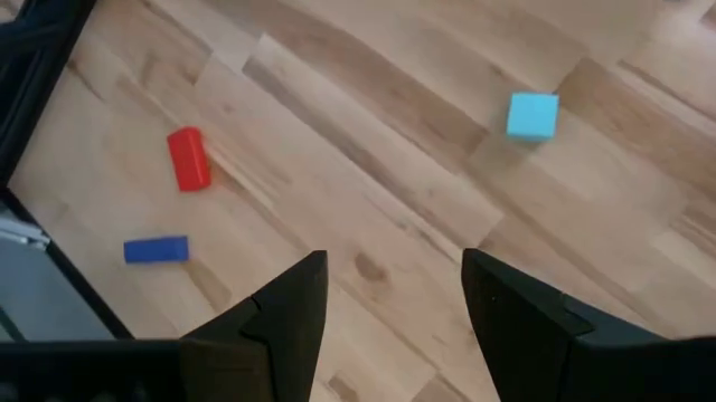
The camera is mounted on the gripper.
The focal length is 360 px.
The teal cube at <533, 115> is approximately 0.031 m in width.
